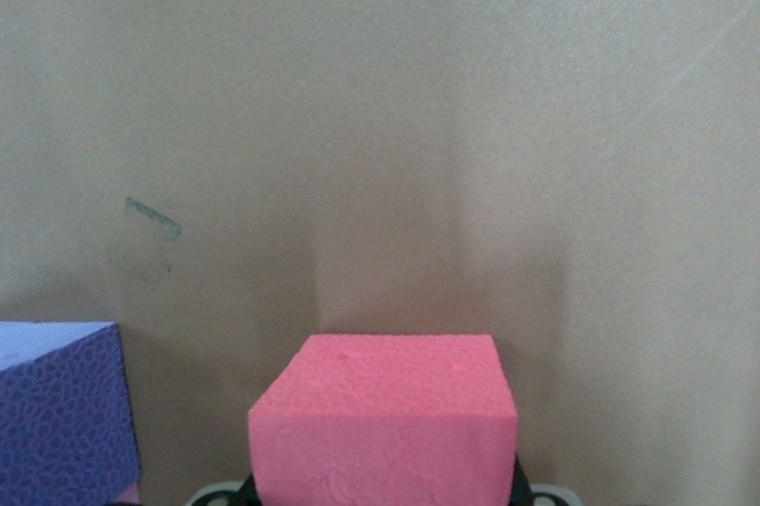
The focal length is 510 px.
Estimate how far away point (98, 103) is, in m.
0.16
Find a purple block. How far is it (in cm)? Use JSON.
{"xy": [69, 451], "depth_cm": 15.2}
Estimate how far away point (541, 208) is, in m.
0.16
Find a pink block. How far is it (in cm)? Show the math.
Pixel: (383, 435)
Edge pixels: (253, 464), (512, 464)
Apparent span = 512 − 253 = 259 px
True span ≈ 5.9 cm
Depth = focal length × true span / apparent span = 510 × 5.9 / 259 = 11.6 cm
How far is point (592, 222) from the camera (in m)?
0.16
